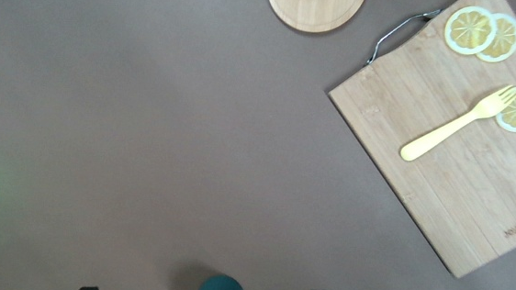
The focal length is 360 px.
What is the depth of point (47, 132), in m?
0.563
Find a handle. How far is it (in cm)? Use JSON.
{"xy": [431, 139], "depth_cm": 47.9}
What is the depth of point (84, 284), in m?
0.601
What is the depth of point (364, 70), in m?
0.478
